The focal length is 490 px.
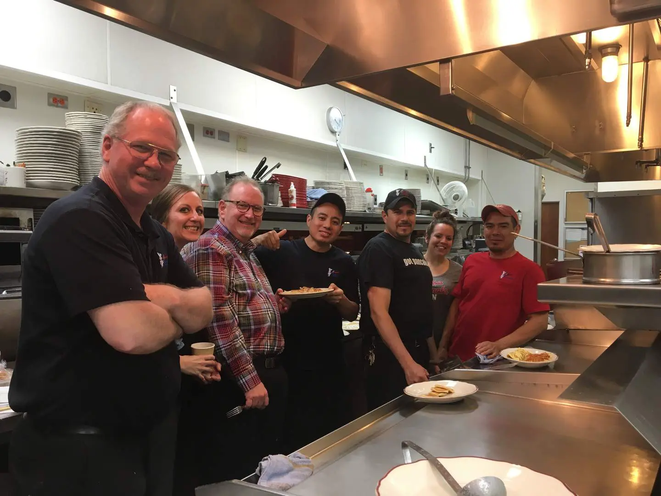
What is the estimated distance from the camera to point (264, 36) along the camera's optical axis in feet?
4.15

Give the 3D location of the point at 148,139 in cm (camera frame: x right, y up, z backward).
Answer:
(-50, 30, -135)

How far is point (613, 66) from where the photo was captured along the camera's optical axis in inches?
88.0

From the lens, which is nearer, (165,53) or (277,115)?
(165,53)

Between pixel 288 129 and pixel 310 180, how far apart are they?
2.20 ft

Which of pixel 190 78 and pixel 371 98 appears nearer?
pixel 371 98

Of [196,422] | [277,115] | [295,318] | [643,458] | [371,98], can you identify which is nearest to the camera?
[643,458]

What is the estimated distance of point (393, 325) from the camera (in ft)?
8.28

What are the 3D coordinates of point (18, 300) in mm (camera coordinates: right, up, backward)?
(-1467, -245, -2291)

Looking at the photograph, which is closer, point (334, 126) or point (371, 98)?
point (371, 98)

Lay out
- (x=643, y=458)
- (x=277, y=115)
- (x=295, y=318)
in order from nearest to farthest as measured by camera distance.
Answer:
1. (x=643, y=458)
2. (x=295, y=318)
3. (x=277, y=115)

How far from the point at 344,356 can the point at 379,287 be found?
0.74 m

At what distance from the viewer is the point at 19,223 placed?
8.26ft

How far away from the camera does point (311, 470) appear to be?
1136 mm

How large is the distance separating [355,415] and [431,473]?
2.29m

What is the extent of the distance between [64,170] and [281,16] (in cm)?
168

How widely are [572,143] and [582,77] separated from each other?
404mm

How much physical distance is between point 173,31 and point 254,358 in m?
1.46

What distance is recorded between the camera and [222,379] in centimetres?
207

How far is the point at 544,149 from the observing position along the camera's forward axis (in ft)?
7.88

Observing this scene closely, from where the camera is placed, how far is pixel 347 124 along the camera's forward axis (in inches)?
209

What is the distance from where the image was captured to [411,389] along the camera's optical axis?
165 cm

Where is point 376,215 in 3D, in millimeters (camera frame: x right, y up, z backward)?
(426, 303, -4508)
